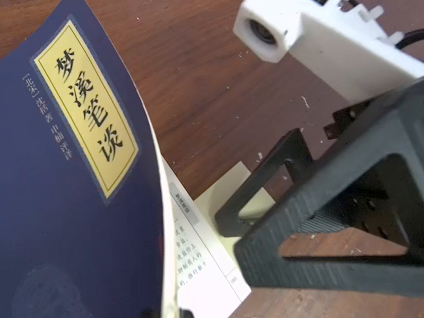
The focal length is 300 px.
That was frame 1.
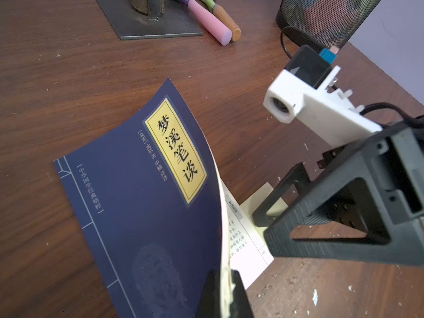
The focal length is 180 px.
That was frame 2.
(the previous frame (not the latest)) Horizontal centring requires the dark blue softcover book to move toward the right.
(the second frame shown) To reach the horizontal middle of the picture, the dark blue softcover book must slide right.
